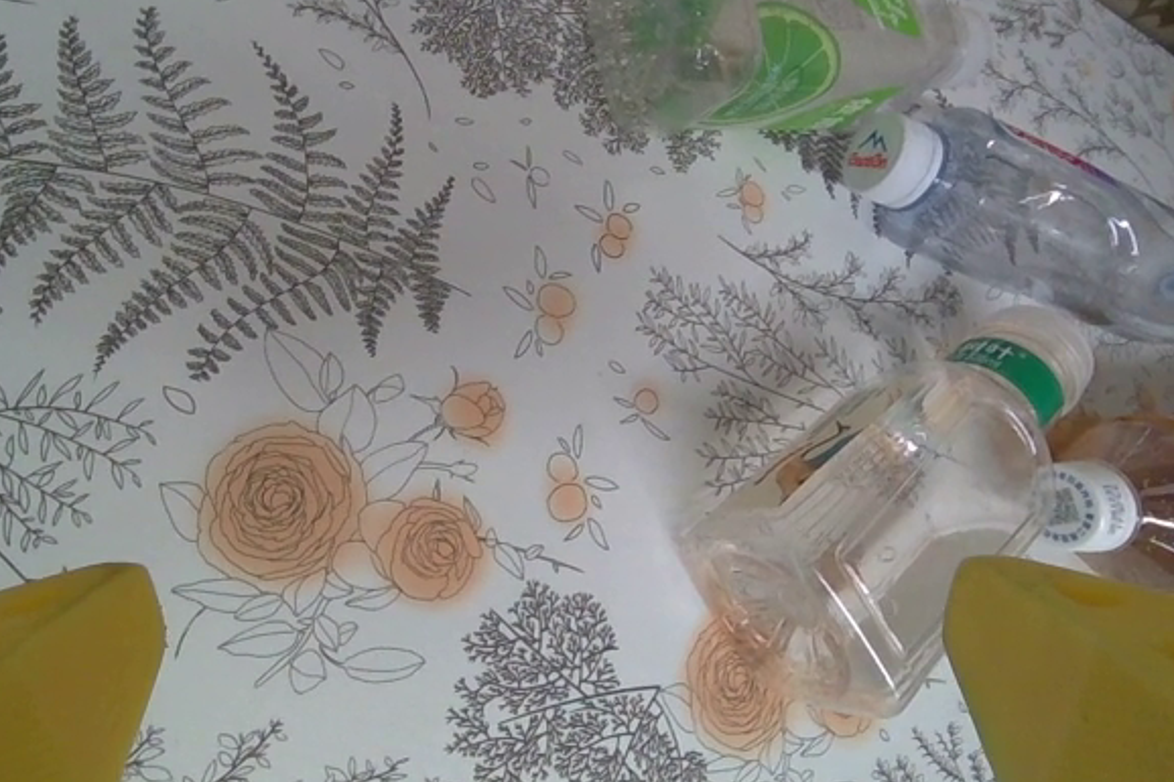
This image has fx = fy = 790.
Does a 2 cm opening suffice to grasp the white cap located at (892, 155) across its width?
(a) No
(b) Yes
=> a
What depth would a depth sensor at the camera report for the white cap located at (892, 155)?
(a) 41 cm
(b) 28 cm
(c) 19 cm
=> b
What's the range from the camera to the green-capped bottle located at (722, 23)?
(a) 42 cm
(b) 7 cm
(c) 13 cm
(d) 23 cm
=> d
